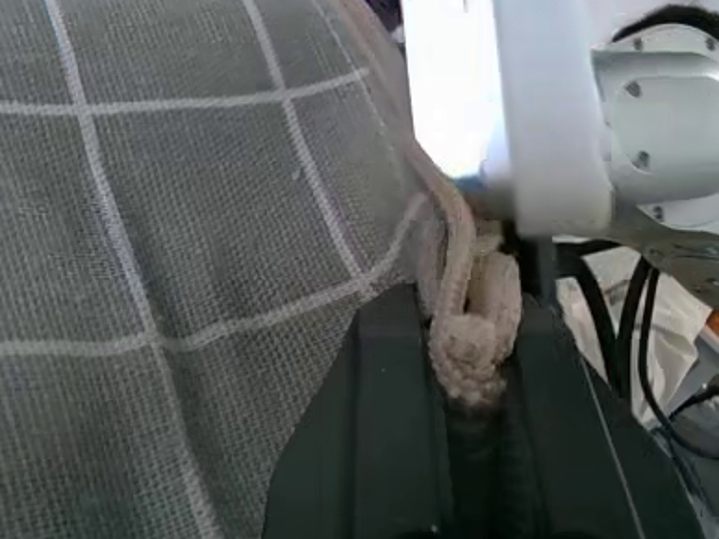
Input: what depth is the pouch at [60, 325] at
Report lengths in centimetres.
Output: roughly 9.9cm
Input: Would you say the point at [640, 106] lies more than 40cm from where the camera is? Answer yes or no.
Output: no
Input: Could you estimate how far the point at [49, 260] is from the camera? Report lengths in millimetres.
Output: roughly 105mm
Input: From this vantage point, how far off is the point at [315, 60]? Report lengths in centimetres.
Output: roughly 14.7cm
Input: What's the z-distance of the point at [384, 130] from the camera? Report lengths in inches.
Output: roughly 5.4in
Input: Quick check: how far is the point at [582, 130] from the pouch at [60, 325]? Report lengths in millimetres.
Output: roughly 74mm
